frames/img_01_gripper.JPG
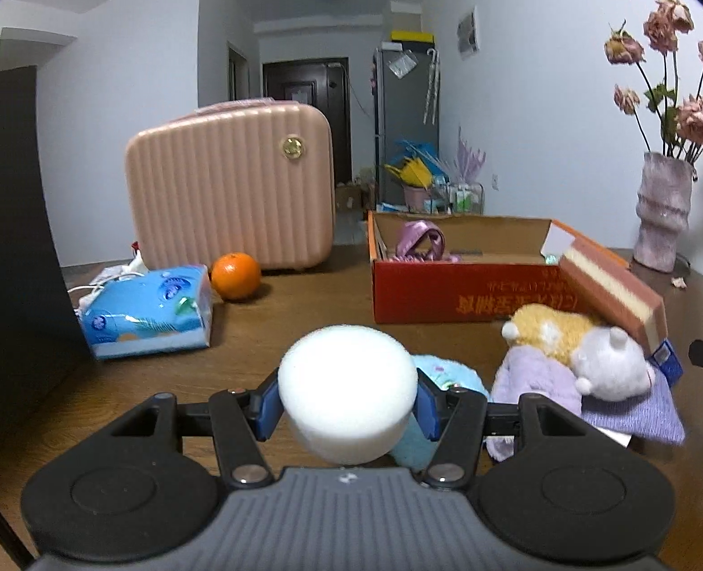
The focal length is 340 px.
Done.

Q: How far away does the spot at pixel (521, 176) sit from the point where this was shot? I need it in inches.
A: 57.6 in
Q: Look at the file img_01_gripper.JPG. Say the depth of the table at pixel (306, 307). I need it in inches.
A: 15.3 in
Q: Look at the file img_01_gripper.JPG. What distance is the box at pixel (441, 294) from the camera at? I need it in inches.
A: 13.0 in
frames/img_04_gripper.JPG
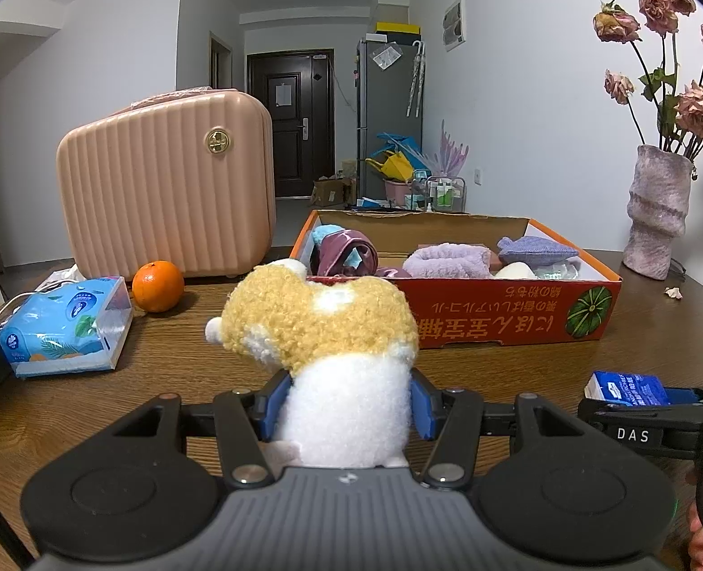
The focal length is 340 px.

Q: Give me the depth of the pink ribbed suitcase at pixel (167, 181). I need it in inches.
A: 13.4 in
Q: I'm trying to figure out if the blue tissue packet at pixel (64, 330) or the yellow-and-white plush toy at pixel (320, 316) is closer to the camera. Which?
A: the yellow-and-white plush toy
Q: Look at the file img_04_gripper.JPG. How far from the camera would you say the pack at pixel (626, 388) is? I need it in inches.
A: 7.3 in
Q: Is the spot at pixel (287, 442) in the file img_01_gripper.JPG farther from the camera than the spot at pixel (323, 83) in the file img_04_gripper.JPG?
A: no
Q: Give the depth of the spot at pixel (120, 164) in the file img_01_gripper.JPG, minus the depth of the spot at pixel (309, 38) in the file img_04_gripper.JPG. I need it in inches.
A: -52.7 in
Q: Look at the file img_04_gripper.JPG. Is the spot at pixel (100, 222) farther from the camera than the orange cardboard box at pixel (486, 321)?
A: yes
